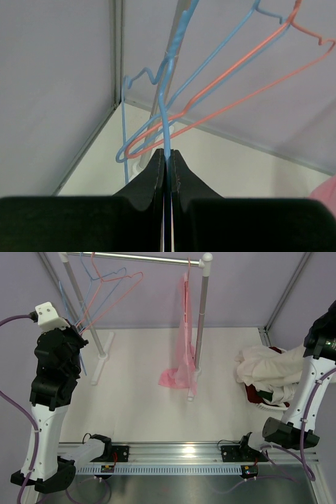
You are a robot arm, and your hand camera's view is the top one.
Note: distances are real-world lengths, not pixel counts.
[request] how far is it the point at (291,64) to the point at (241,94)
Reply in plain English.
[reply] It comes to 6.1 in.
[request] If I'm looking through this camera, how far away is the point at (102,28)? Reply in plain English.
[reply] Estimated at 23.3 in.
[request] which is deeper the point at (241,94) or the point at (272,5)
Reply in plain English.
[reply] I'd go with the point at (241,94).
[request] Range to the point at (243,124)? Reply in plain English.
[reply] Approximately 29.9 in.
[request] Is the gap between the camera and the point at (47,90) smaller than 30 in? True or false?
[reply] true
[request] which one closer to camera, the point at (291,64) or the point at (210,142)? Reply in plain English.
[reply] The point at (291,64) sits closer.
